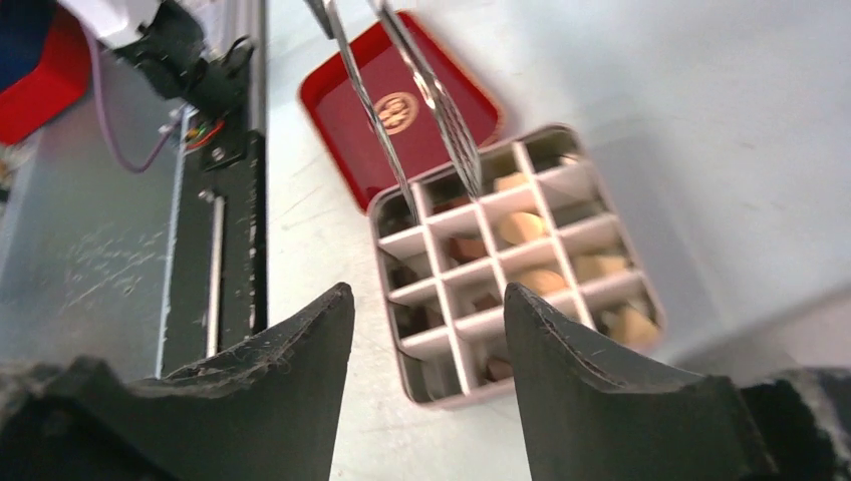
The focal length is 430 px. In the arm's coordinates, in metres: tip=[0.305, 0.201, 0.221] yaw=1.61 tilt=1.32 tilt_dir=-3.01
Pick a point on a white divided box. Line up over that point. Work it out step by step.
White divided box: pixel (445, 281)
Where the gripper would land: (527, 371)
Offset right in the image: about -0.049 m
Offset up in the image: about 0.063 m
Image right, in the arm's axes = (cos(yaw), sin(yaw)) = (cos(1.61), sin(1.61)) = (-0.039, 0.999)
Image up, in the arm's axes = (-sin(yaw), cos(yaw)) = (-0.999, -0.039)
Move = offset right * image right + offset up * image up = -0.049 * (-0.039, 0.999) + 0.063 * (-0.999, -0.039) = (-0.061, -0.051) m
Goal = tip + move = (0.305, 0.201) + (-0.061, -0.051) = (0.244, 0.150) m
Distance to move = sqrt((-0.061)^2 + (-0.051)^2) = 0.080 m
Already lined up (within 0.02 m)? 0.080 >= 0.02, so no
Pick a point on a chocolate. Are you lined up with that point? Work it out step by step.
Chocolate: pixel (465, 250)
Where the gripper would land: (527, 371)
Offset right in the image: about -0.038 m
Offset up in the image: about 0.097 m
Image right, in the arm's axes = (cos(yaw), sin(yaw)) = (cos(1.61), sin(1.61)) = (-0.039, 0.999)
Image up, in the arm's axes = (-sin(yaw), cos(yaw)) = (-0.999, -0.039)
Move = offset right * image right + offset up * image up = -0.038 * (-0.039, 0.999) + 0.097 * (-0.999, -0.039) = (-0.095, -0.042) m
Goal = tip + move = (0.305, 0.201) + (-0.095, -0.042) = (0.210, 0.159) m
Distance to move = sqrt((-0.095)^2 + (-0.042)^2) = 0.104 m
Lined up (within 0.02 m)? 0.104 >= 0.02, so no
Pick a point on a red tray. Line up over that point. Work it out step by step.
Red tray: pixel (326, 92)
Where the gripper would land: (527, 371)
Offset right in the image: about -0.210 m
Offset up in the image: about 0.341 m
Image right, in the arm's axes = (cos(yaw), sin(yaw)) = (cos(1.61), sin(1.61)) = (-0.039, 0.999)
Image up, in the arm's axes = (-sin(yaw), cos(yaw)) = (-0.999, -0.039)
Move = offset right * image right + offset up * image up = -0.210 * (-0.039, 0.999) + 0.341 * (-0.999, -0.039) = (-0.332, -0.223) m
Goal = tip + move = (0.305, 0.201) + (-0.332, -0.223) = (-0.027, -0.022) m
Distance to move = sqrt((-0.332)^2 + (-0.223)^2) = 0.400 m
Already lined up (within 0.02 m)? 0.400 >= 0.02, so no
